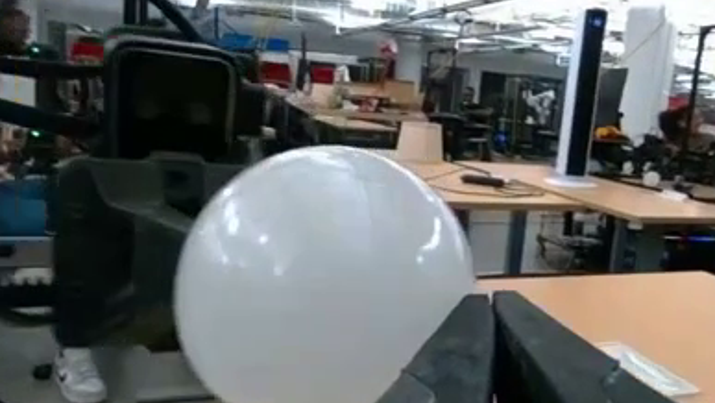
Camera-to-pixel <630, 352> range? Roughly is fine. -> The distance between the lens and pixel <630, 352> is 0.9m.
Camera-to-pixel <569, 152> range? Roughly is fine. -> The distance between the lens and pixel <569, 152> is 2.8m.
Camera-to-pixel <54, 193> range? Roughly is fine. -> The distance between the lens and pixel <54, 193> is 0.2m.
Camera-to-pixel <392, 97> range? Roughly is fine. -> The distance between the lens and pixel <392, 97> is 4.6m.
